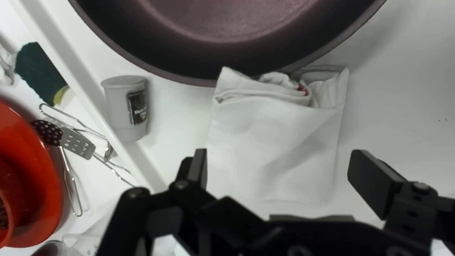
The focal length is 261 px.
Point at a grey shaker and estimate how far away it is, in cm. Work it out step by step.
Location: (122, 107)
Edge pixels: (122, 75), (138, 139)
Apparent span = √((138 - 122)² + (139 - 75)²) = 66 px
Actual span ≈ 7.6 cm
Distance from the camera = focal length · actual span / apparent span = 261 · 7.6 / 66 = 30.1 cm
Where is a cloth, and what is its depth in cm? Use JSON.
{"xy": [274, 148], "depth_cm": 21.8}
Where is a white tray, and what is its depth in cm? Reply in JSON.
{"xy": [398, 117], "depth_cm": 25.6}
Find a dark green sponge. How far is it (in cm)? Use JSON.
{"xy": [41, 72], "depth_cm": 31.5}
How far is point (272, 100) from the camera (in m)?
0.191
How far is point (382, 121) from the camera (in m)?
0.260
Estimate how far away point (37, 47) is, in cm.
31.0
